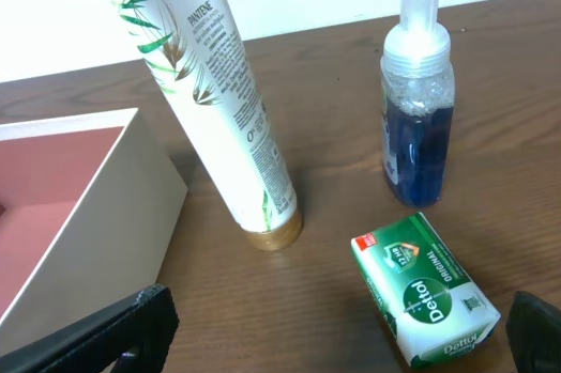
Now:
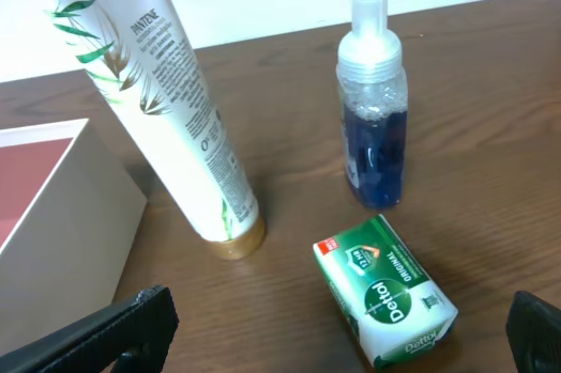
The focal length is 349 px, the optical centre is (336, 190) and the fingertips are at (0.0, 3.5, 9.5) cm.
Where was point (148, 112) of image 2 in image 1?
[200, 102]
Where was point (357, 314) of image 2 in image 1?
[395, 312]
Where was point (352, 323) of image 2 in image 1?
[390, 320]
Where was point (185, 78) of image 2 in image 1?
[235, 69]
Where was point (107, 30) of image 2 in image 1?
[167, 21]
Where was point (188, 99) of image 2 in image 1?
[237, 90]
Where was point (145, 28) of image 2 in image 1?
[200, 20]
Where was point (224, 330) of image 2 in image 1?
[260, 320]
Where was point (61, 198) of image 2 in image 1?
[112, 186]
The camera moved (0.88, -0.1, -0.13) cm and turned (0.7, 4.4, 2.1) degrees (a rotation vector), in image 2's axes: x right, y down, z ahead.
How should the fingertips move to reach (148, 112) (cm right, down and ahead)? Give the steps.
Match in image 1: (200, 102)
Lens distortion: small, but there's too little parallax to triangulate reliably
Depth by eye ≈ 16.4 cm
Right of the camera = (x - centre x) × depth / focal length = (148 - 336) × 16.4 / 349 = -8.8 cm
Down from the camera = (y - centre y) × depth / focal length = (112 - 190) × 16.4 / 349 = -3.7 cm
Offset = (right, down, depth) - fingertips = (-8.8, -3.7, 16.4) - (0.0, 3.5, 9.5) = (-8.8, -7.2, 6.9) cm
Between the fingers? no
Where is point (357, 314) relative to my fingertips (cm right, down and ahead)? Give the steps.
Match in image 1: (395, 312)
Lens distortion: small
With the camera's turn undone = (395, 312) rotated by (-0.7, -4.4, -2.1) degrees = (372, 314)
Shift in x = 372 - 357 = 15 px
Pixels from centre = 372 - 336 = 36 px
Depth = (focal length × move right - pixels from centre × move ahead) / shift = (349 × 0.88 - 36 × (-0.13)) / 15 = (307.12 - (-4.68)) / 15 = 311.8 / 15 = 20.8 cm
Right of the camera = (x - centre x) × depth / focal length = (357 - 336) × 20.8 / 349 = 1.3 cm
Down from the camera = (y - centre y) × depth / focal length = (314 - 190) × 20.8 / 349 = 7.4 cm
Offset = (right, down, depth) - fingertips = (1.3, 7.4, 20.8) - (0.0, 3.5, 9.5) = (1.3, 3.9, 11.3) cm
Between the fingers? no
